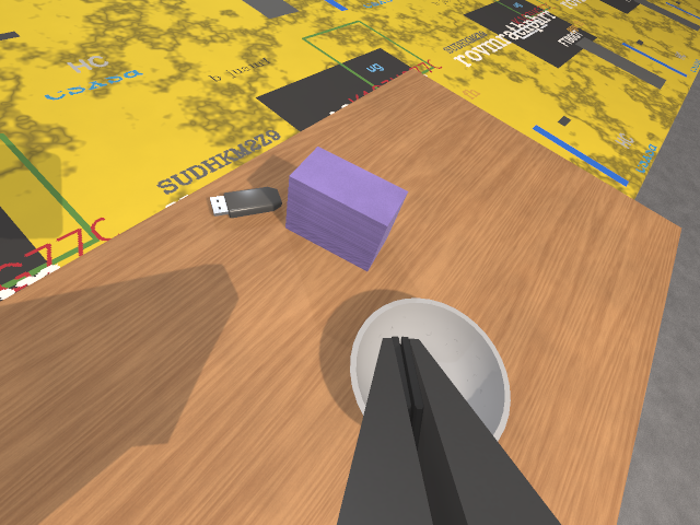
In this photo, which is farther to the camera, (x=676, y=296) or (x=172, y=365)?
(x=676, y=296)

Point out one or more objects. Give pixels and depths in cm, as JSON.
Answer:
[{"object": "bowl", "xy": [446, 347], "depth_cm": 20.8}, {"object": "plug", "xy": [246, 202], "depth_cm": 23.6}, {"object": "block", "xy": [341, 207], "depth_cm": 20.1}]

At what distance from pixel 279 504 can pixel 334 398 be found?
5.1 centimetres

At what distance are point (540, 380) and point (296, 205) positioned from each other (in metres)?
0.179

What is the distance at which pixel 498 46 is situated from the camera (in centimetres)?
47.2

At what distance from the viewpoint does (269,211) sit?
24.3 cm

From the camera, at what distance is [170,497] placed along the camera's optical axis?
15.1 cm

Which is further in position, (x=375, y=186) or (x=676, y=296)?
(x=676, y=296)

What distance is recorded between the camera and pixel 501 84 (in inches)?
16.32

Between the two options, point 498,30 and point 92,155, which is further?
point 498,30

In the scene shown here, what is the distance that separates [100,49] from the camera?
0.307m

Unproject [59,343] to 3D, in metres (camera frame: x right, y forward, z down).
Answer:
(-0.141, 0.175, 0.039)

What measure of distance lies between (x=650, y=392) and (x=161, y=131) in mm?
1493

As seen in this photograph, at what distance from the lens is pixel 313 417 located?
0.179m

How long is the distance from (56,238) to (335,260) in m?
0.160

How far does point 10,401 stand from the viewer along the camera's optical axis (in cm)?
15.8

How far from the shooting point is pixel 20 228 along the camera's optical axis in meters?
0.204

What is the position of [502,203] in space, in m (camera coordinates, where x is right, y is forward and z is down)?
(0.126, 0.298, -0.048)
